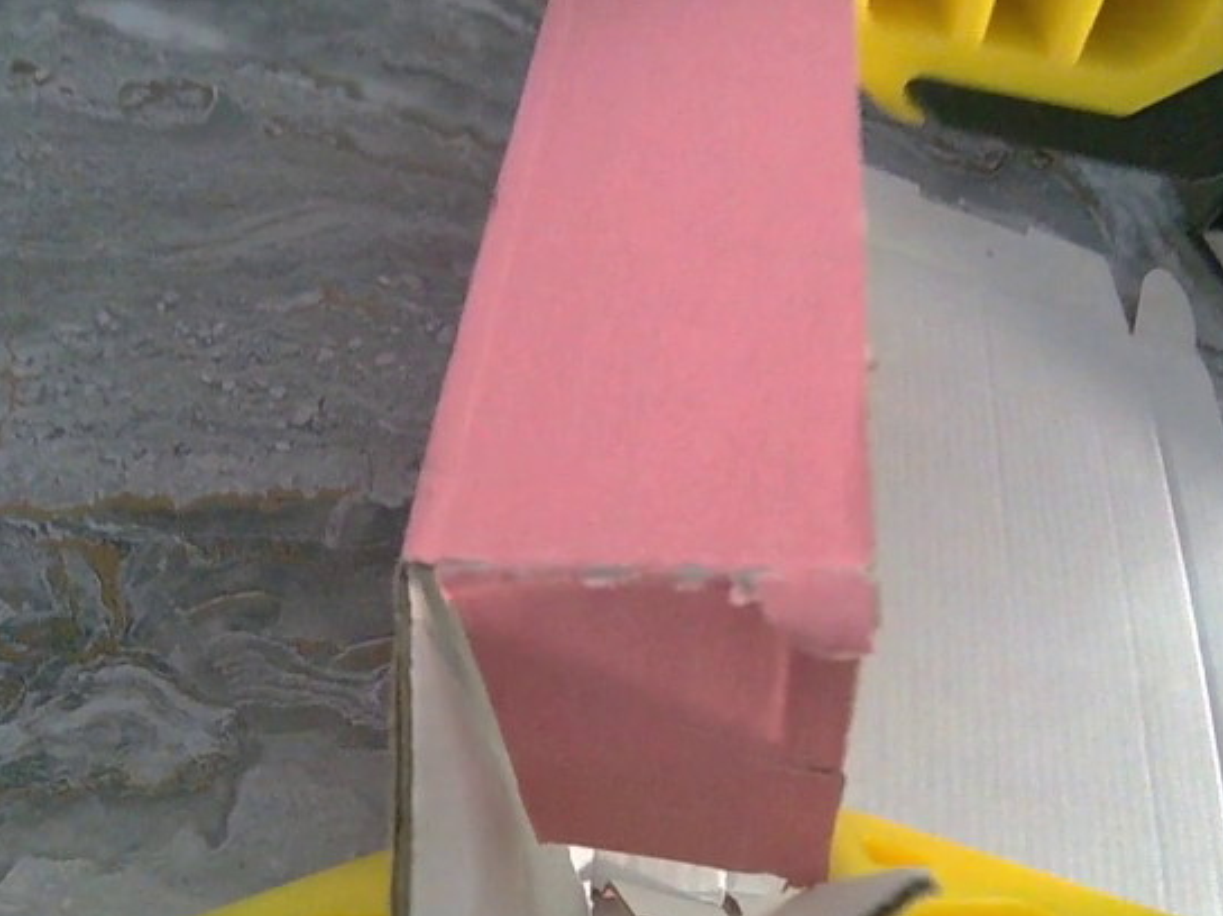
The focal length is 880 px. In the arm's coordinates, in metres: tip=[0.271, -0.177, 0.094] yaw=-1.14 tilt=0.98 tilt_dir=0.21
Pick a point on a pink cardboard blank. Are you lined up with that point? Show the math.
Pink cardboard blank: at (645, 506)
Going straight down, the gripper lands at: (665, 860)
Offset right in the picture ≈ -0.018 m
Offset up in the picture ≈ 0.011 m
Picture right, in the arm's axes = (cos(yaw), sin(yaw)) = (cos(-1.14), sin(-1.14)) = (0.418, -0.909)
Picture up, in the arm's axes = (-sin(yaw), cos(yaw)) = (0.909, 0.418)
Move = offset right · picture right + offset up · picture up = -0.018 · (0.418, -0.909) + 0.011 · (0.909, 0.418) = (0.002, 0.021) m
New position = tip + move = (0.271, -0.177) + (0.002, 0.021) = (0.273, -0.156) m
Length of the move = √(0.002² + 0.021²) = 0.021 m
Lined up (within 0.02 m)? 0.021 ≥ 0.02, so no
